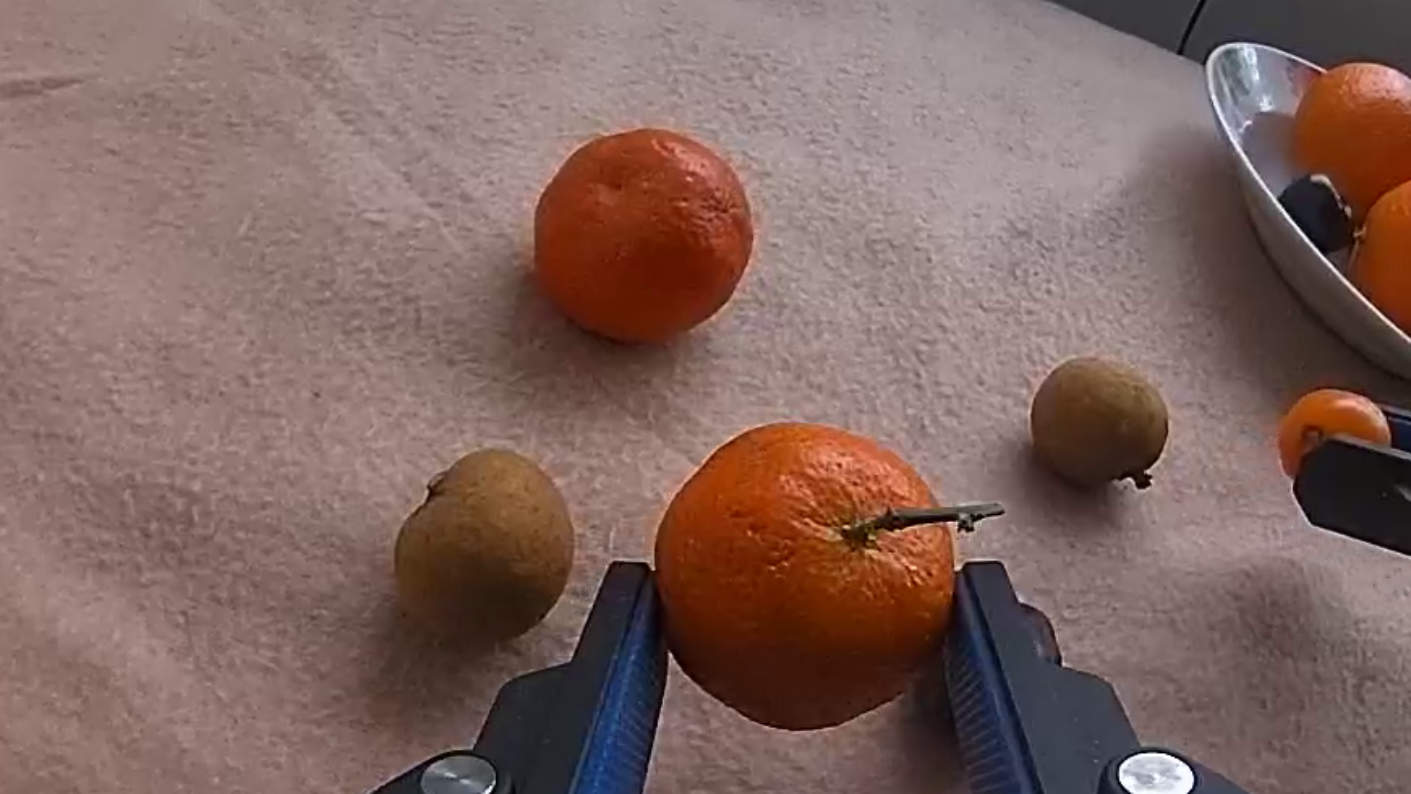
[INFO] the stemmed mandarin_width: 3 centimetres
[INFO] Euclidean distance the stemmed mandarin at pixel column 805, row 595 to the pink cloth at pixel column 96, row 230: 16 centimetres
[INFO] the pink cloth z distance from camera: 16 centimetres
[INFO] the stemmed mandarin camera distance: 10 centimetres
